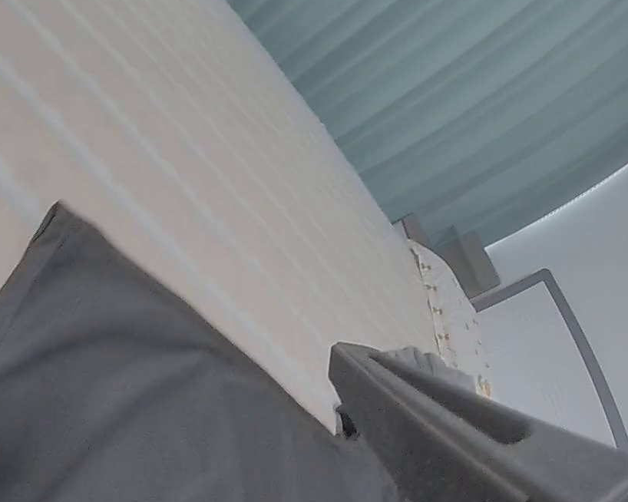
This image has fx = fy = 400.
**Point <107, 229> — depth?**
11in

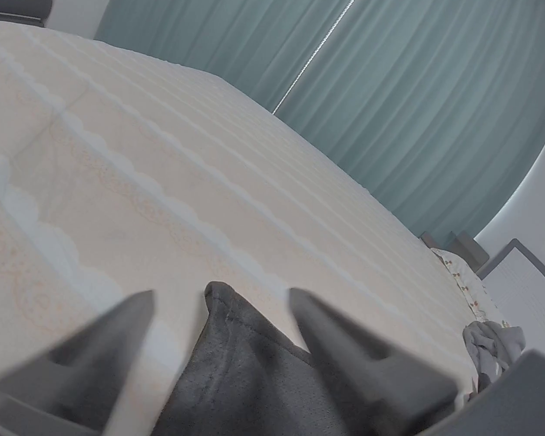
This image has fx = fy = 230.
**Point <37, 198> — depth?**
3in

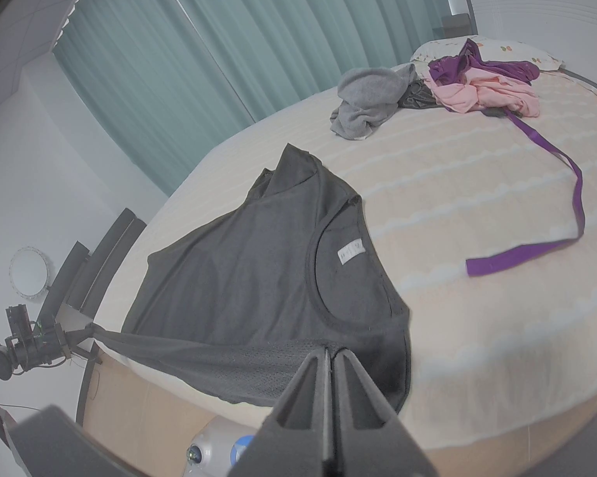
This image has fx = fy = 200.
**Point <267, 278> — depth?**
10in

